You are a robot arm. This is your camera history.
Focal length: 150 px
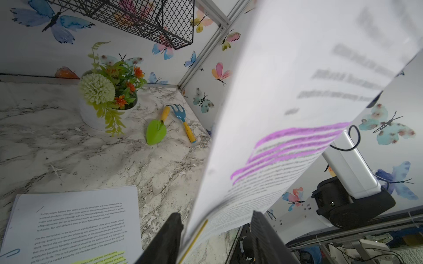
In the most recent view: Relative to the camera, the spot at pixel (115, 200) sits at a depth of 37.2 centimeters.
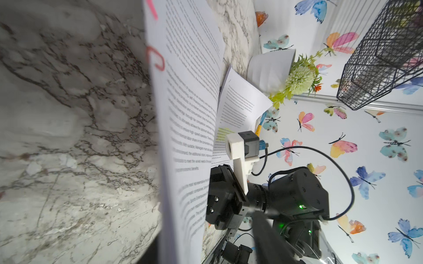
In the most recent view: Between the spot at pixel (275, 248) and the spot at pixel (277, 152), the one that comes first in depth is the spot at pixel (275, 248).
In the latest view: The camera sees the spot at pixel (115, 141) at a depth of 14.3 centimeters.
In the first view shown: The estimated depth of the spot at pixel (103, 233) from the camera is 32.6 centimeters.
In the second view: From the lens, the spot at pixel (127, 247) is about 18.5 centimeters away.
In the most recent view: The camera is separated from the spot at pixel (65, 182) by 11.5 centimeters.
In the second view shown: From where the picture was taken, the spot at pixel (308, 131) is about 85.5 centimeters away.
